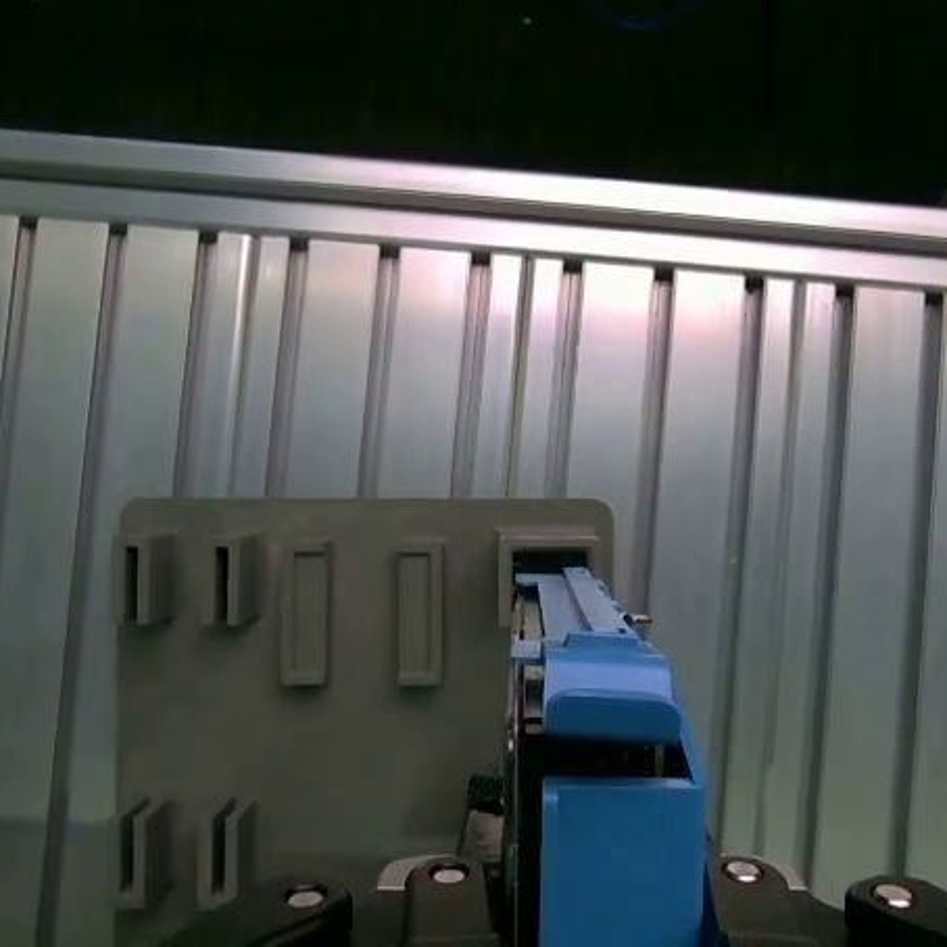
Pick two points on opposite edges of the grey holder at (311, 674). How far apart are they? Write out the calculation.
True span ≈ 16.0 cm
Edges: (363, 501), (363, 887)
Span in the image = 887 - 501 = 386 px
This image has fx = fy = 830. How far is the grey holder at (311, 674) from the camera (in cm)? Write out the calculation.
Depth = focal length × true span / span in the image = 830 × 16.0 / 386 = 34.4 cm
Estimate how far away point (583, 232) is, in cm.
35.5
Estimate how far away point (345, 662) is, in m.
0.341
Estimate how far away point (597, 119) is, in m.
1.177
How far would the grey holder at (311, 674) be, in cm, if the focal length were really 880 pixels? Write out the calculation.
Depth = focal length × true span / span in the image = 880 × 16.0 / 386 = 36.5 cm
